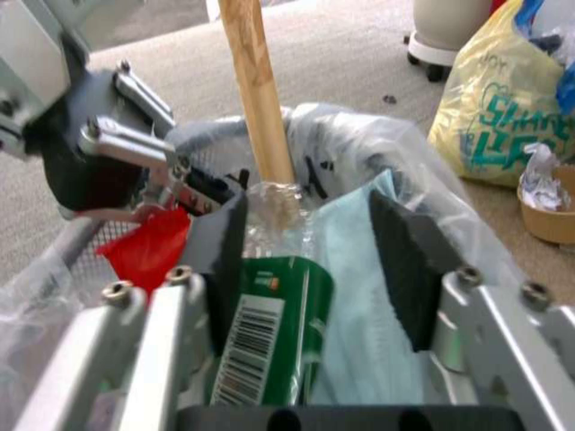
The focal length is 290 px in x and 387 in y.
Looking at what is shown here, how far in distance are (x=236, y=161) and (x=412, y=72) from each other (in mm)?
1335

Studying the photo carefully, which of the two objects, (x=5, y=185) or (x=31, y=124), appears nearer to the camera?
(x=31, y=124)

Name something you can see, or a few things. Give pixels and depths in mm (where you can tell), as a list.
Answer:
- green barcoded packet (281, 323)
- wooden stick (257, 96): 140 mm

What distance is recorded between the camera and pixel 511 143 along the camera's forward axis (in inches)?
25.24

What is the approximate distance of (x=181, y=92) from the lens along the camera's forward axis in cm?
122.6

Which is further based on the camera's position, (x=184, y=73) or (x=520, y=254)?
(x=184, y=73)

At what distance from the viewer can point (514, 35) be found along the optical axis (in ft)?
2.093

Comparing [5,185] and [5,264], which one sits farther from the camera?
[5,185]

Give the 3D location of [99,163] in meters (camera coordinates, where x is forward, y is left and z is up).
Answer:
(0.123, 0.081, 0.017)

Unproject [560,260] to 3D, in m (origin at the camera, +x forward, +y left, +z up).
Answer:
(0.561, -0.529, -0.065)

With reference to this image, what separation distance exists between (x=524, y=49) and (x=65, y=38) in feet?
2.642

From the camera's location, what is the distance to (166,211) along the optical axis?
6.10 inches

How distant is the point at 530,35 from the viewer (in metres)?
0.643

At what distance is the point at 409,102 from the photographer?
43.16 inches

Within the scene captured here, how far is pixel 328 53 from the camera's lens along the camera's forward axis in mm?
1547

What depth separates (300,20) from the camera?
208.2 cm

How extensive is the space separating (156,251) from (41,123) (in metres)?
0.063

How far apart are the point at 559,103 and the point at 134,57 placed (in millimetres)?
1755
